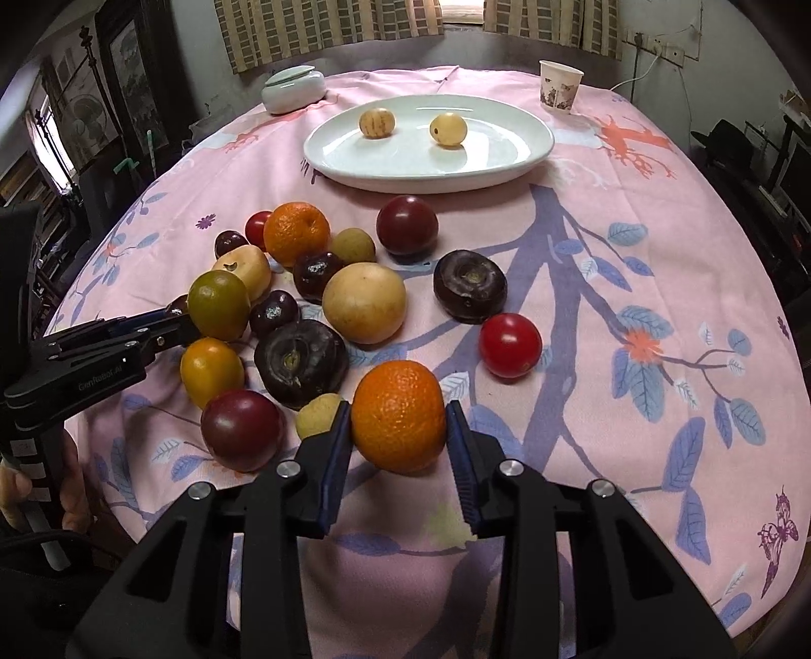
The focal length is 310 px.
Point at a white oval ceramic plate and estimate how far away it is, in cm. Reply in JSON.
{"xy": [486, 157], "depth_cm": 26.4}
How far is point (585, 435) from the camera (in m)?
0.124
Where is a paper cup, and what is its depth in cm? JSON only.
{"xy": [560, 85], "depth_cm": 31.5}
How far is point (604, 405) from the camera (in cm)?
13.0
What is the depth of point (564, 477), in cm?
11.6
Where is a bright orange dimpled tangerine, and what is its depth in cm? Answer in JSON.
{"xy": [398, 416], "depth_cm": 10.5}
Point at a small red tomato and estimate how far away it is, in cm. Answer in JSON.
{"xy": [511, 345], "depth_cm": 13.6}
